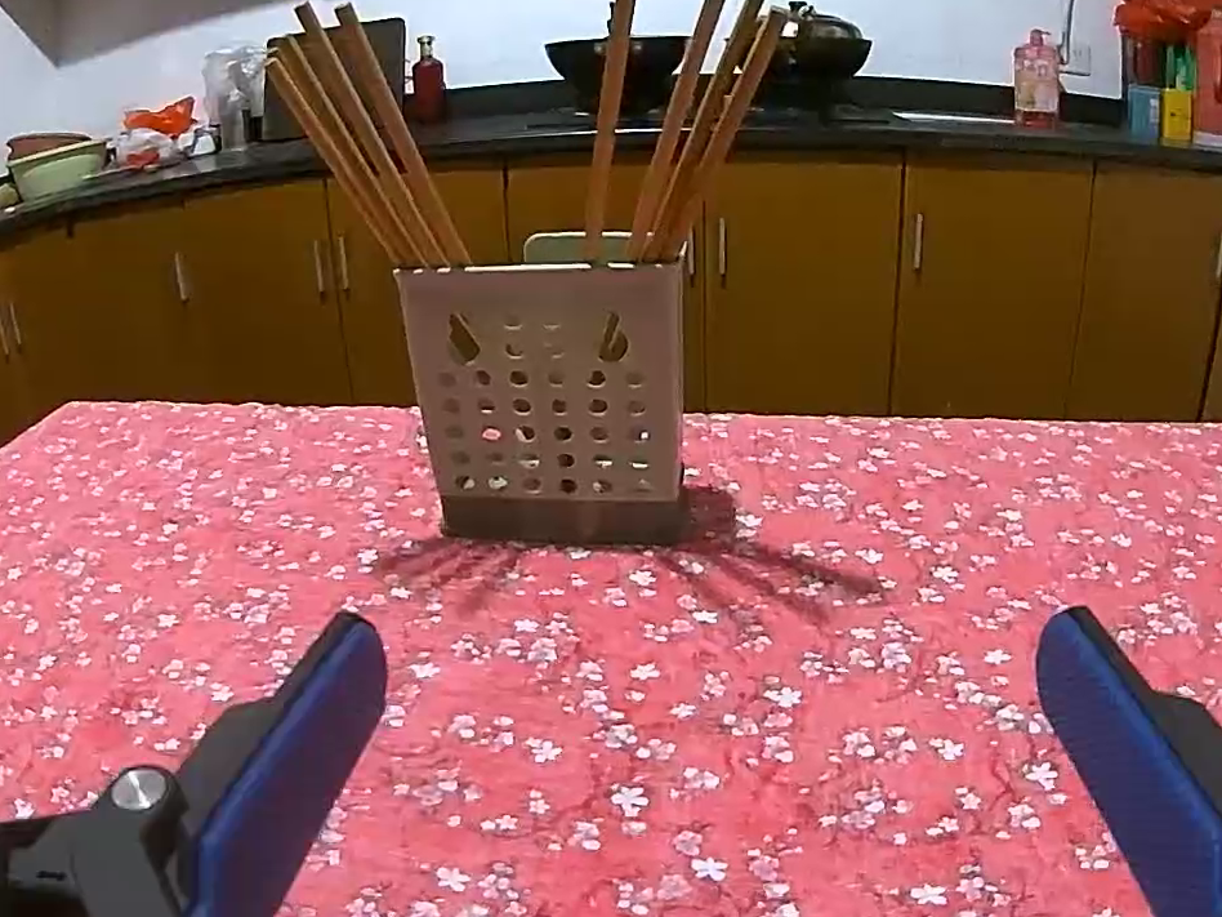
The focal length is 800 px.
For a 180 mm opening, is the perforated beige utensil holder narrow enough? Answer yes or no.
yes

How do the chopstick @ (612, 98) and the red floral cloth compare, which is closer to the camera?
red floral cloth

